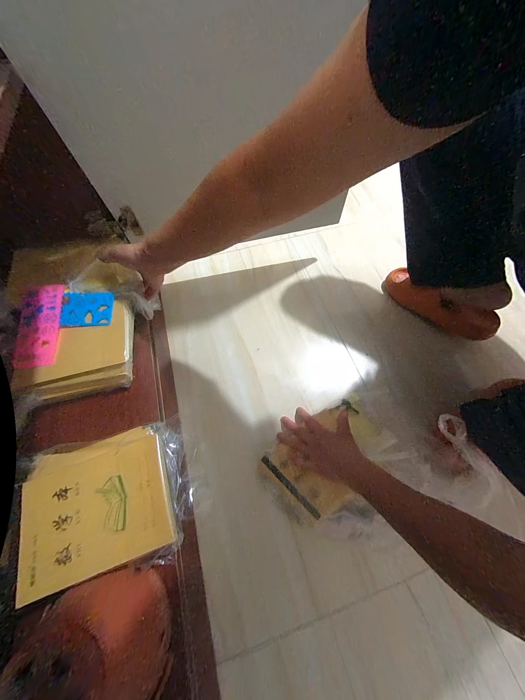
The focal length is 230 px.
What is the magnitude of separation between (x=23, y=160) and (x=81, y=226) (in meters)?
0.111

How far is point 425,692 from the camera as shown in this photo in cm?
33.7

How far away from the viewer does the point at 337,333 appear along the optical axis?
0.601m

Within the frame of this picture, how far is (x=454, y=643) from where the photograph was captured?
376 mm

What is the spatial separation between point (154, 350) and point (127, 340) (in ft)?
0.196

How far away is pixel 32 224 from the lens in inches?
16.76

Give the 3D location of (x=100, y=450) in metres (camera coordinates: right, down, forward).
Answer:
(-0.235, 0.146, 0.338)

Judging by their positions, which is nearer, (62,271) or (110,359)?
(110,359)

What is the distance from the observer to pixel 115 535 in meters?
0.279

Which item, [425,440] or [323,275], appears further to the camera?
[323,275]

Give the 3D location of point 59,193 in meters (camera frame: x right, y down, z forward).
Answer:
(-0.356, -0.275, 0.409)

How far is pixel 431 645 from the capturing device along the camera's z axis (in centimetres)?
37.3

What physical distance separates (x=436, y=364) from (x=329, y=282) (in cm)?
32.7

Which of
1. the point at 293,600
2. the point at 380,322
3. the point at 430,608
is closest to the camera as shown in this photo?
the point at 293,600

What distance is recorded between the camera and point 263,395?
0.517 meters

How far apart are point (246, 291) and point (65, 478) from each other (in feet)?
1.852

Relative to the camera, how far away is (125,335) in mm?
416

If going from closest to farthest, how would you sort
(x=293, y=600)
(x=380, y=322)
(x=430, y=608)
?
(x=293, y=600), (x=430, y=608), (x=380, y=322)

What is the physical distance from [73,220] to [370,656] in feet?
2.974

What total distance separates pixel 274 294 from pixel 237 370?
0.748 feet

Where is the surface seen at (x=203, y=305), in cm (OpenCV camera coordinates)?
(-17.0, -13.0, 67.7)

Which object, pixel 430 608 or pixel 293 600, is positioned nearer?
pixel 293 600

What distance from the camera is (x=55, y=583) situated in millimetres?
264
